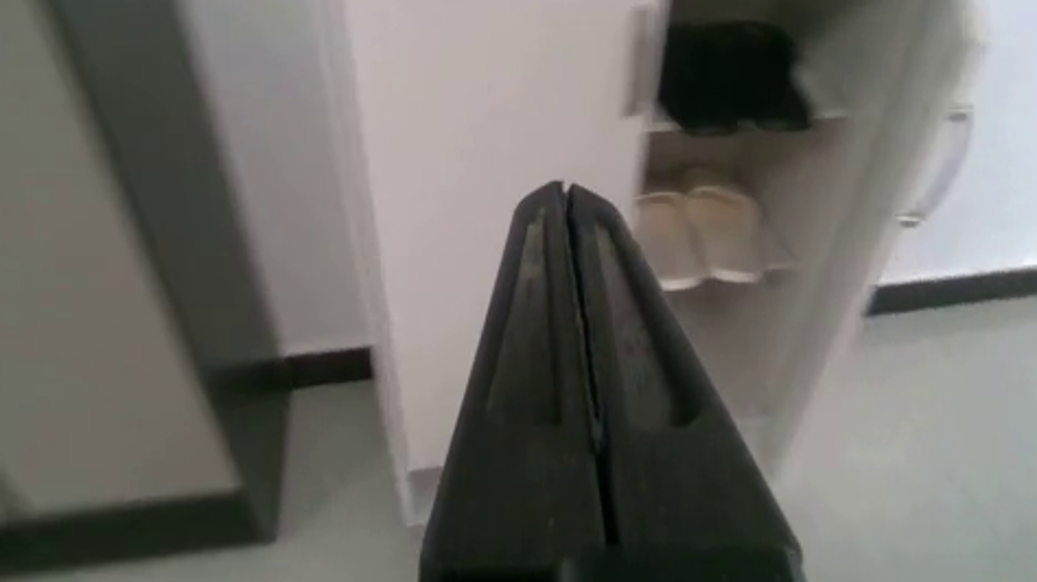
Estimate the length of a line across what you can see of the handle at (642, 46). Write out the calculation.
Physical size ≈ 8.5 cm
Edges: (639, 115), (645, 6)
Size in the image = √((645 - 639)² + (115 - 6)²) = 109 px
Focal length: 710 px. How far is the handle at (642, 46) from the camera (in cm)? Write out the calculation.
Depth = focal length · physical size / size in the image = 710 · 8.5 / 109 = 55.4 cm
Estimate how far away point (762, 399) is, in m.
0.888
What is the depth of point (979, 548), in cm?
91.2
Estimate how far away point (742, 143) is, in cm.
89.7
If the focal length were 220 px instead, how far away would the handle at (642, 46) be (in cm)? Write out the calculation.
Depth = focal length · physical size / size in the image = 220 · 8.5 / 109 = 17.2 cm
